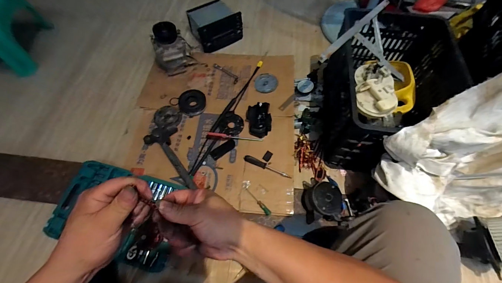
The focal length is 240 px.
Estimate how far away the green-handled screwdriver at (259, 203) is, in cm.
77.4
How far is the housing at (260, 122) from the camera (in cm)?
88.7
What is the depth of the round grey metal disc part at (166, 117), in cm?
91.6
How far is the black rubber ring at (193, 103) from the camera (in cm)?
94.4
